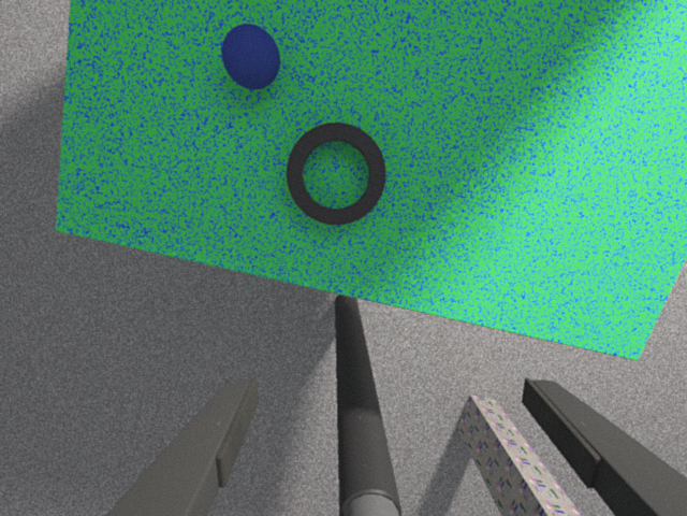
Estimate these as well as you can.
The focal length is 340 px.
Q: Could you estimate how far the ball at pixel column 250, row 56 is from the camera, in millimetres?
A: 313 mm
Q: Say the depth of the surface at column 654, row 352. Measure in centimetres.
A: 142.1 cm
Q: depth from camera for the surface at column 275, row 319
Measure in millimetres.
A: 1333 mm
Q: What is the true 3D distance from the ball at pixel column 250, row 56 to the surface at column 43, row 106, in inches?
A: 50.2 in
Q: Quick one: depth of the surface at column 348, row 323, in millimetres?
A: 1027 mm
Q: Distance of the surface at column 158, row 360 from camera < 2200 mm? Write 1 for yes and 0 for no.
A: 1
